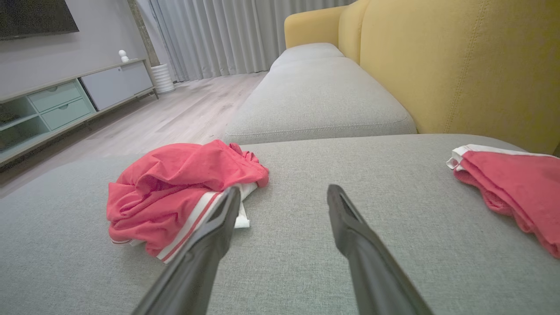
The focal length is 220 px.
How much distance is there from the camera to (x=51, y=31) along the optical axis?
69.87 inches

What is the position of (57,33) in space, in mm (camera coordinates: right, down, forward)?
(-2031, -1296, 1820)

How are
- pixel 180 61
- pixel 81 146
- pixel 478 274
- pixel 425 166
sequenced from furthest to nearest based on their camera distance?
pixel 180 61 → pixel 81 146 → pixel 425 166 → pixel 478 274

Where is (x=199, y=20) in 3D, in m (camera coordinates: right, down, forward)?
(-1.179, -2.264, 3.085)

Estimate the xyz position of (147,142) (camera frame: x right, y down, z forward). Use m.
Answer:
(-0.978, -0.242, 1.569)

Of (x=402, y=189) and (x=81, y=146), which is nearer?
(x=402, y=189)

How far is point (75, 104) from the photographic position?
1.772m

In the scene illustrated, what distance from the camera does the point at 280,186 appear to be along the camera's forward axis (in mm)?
325

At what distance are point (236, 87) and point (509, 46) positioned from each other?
2.558 metres

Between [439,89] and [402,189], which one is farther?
[439,89]

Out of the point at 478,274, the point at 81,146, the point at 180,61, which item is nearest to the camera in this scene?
the point at 478,274

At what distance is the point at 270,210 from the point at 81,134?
102.18 inches

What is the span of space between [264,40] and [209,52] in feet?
2.899

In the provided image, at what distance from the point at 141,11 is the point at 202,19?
0.791m

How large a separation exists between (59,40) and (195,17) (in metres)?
1.772

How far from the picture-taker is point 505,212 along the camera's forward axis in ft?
0.722

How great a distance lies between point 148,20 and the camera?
298.5 cm

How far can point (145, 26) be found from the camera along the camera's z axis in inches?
105.38

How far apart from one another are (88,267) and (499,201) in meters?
0.478

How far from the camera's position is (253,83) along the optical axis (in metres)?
2.688

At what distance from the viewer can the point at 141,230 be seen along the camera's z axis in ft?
0.701

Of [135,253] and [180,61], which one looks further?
[180,61]

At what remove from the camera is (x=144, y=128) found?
183.9 centimetres
